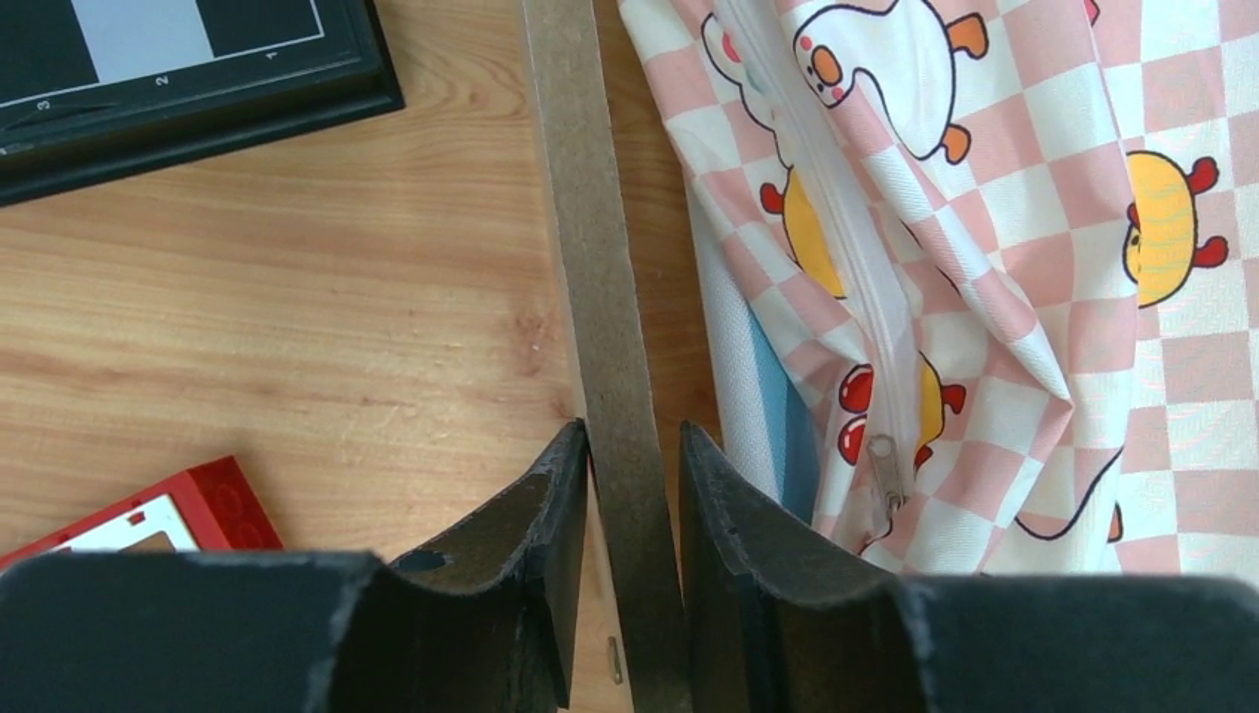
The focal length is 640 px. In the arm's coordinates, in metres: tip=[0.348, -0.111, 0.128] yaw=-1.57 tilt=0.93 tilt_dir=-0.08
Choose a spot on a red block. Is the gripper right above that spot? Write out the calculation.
Red block: pixel (195, 513)
Where the gripper would land: (634, 437)
Gap right in the image ≈ -0.139 m
Gap up in the image ≈ -0.034 m
Image right, in the arm's axes = (cos(yaw), sin(yaw)) = (cos(-1.57), sin(-1.57)) = (0.001, -1.000)
Image up, in the arm's axes = (-sin(yaw), cos(yaw)) = (1.000, 0.001)
Move = gap right × image right + gap up × image up = -0.139 × (0.001, -1.000) + (-0.034) × (1.000, 0.001) = (-0.034, 0.139) m
New position = tip + move = (0.348, -0.111) + (-0.034, 0.139) = (0.314, 0.028) m
Distance to move = √((-0.034)² + 0.139²) = 0.143 m
Lined up (within 0.02 m)? 0.143 ≥ 0.02, so no
